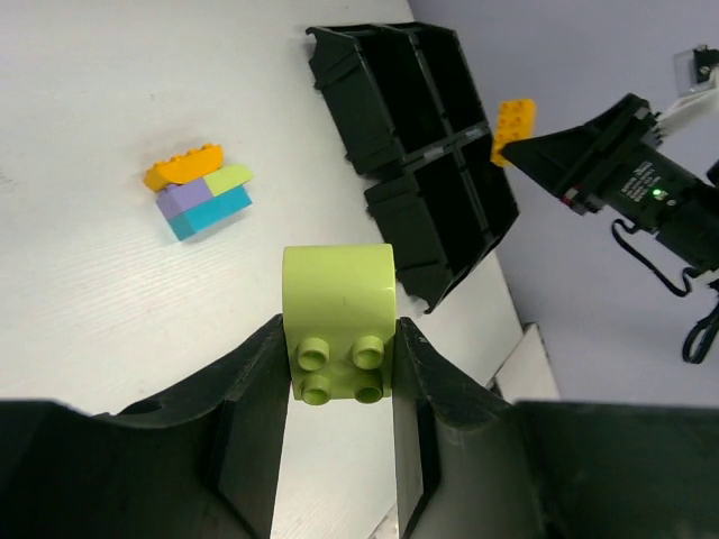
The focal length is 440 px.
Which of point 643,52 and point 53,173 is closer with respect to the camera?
point 53,173

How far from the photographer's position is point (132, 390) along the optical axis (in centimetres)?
32.6

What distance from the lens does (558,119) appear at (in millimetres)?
669

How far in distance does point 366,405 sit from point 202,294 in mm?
226

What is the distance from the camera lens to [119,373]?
1.054 feet

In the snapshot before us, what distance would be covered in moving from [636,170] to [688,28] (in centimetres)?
34.6

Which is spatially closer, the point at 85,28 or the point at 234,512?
the point at 234,512

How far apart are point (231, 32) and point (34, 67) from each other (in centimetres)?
19.2

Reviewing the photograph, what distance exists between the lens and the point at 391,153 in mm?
489

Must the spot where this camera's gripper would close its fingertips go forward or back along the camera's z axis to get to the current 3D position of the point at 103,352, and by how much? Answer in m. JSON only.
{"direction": "forward", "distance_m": 0.167}

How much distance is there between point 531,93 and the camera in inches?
26.68

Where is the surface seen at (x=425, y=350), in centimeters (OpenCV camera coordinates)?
(1.8, 1.9, 11.0)

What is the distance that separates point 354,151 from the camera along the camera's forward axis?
1.709 feet

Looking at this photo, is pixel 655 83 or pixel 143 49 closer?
pixel 143 49

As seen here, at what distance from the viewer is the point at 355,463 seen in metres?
0.468

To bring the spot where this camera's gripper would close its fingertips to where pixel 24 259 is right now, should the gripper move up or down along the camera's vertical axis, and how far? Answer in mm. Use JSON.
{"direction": "up", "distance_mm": 28}

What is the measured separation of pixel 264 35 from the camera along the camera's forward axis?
46.9 centimetres

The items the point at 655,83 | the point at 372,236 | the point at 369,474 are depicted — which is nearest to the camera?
the point at 369,474

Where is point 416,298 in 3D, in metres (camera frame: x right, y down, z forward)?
(0.082, 0.029, 0.587)

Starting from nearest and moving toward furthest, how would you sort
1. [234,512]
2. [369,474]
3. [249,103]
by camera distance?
[234,512]
[249,103]
[369,474]

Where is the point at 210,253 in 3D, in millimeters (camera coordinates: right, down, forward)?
(-127, -21, 388)

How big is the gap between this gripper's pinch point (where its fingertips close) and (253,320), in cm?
27.5

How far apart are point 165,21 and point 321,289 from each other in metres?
0.391

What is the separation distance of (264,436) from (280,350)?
2.5 centimetres

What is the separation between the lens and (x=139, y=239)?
0.346 metres

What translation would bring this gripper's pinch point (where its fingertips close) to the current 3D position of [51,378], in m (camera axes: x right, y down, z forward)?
(-0.198, 0.052, 0.142)

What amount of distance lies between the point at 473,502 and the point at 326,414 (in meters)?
0.417
